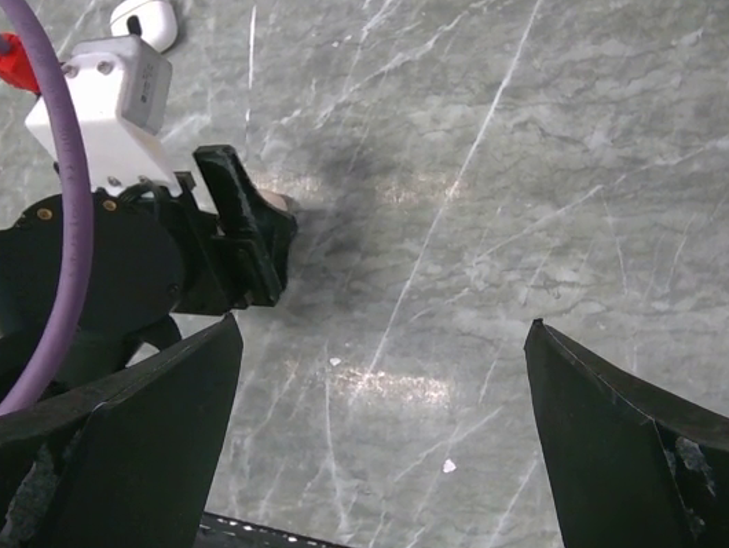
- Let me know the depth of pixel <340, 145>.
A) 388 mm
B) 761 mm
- A
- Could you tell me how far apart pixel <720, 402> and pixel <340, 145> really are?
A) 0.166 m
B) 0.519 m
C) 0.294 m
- C
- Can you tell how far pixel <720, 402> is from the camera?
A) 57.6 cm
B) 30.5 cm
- B
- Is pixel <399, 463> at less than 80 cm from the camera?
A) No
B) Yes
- B
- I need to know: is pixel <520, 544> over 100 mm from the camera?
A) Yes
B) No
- A
